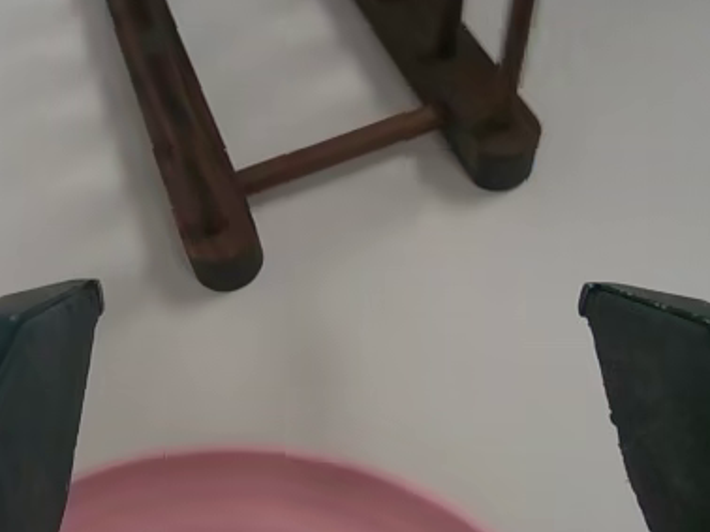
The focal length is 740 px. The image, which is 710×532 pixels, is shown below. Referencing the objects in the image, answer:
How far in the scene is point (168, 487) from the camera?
0.593 feet

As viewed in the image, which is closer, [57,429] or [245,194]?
[57,429]

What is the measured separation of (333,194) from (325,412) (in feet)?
0.235

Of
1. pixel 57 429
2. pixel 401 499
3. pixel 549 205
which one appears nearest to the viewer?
pixel 57 429

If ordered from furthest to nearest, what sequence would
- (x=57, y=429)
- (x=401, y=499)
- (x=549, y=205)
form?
(x=549, y=205), (x=401, y=499), (x=57, y=429)

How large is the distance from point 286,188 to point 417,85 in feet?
0.191

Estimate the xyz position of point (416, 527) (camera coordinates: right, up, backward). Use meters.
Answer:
(0.014, -0.060, -0.175)

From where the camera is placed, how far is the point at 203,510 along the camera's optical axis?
7.04 inches

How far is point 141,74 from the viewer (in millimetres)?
252

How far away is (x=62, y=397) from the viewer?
8.5 cm

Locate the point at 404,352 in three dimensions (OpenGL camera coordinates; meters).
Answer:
(0.013, -0.024, -0.206)

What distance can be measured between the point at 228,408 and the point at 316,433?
0.025 metres

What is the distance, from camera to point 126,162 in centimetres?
24.4

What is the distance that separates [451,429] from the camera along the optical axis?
0.637ft

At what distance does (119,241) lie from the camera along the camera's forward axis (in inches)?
8.94

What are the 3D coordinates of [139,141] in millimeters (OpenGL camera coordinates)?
(-74, 42, -248)

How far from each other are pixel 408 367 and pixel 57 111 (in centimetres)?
15.5

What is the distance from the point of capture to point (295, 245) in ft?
0.738

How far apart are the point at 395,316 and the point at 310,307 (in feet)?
0.079

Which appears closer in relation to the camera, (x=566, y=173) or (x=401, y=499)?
(x=401, y=499)

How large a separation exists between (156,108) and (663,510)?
0.662 feet

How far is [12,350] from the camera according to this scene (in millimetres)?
71

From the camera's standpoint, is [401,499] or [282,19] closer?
[401,499]
